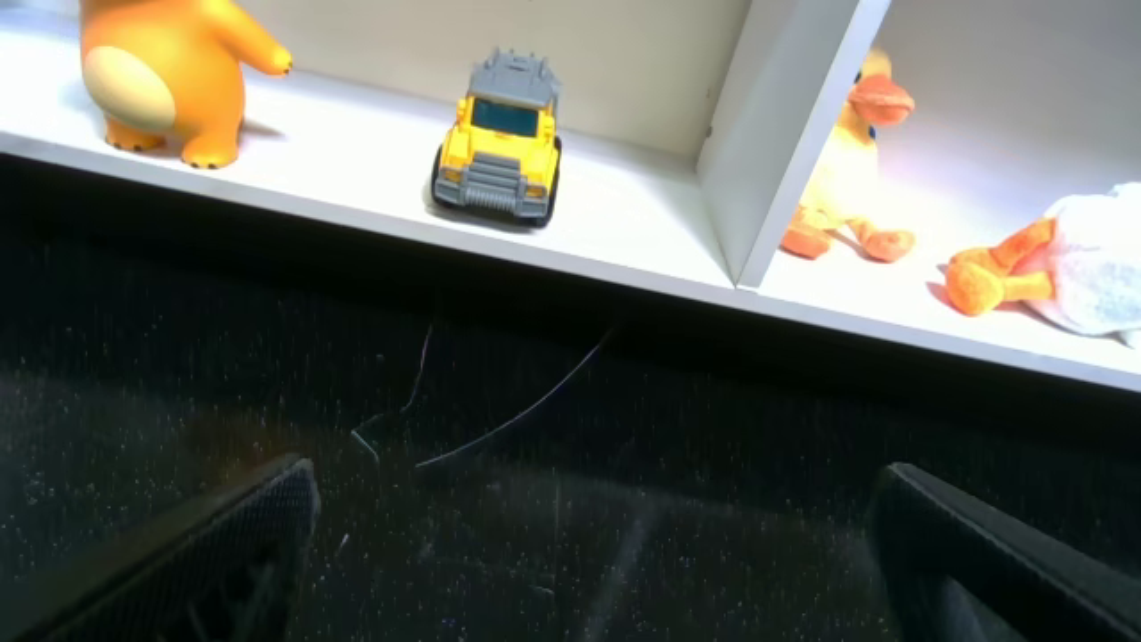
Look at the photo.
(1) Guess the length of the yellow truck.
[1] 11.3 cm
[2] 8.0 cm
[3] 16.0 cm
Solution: [2] 8.0 cm
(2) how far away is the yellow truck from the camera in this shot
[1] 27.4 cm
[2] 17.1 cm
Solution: [1] 27.4 cm
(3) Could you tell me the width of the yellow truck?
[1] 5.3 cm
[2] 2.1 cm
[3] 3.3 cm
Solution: [1] 5.3 cm
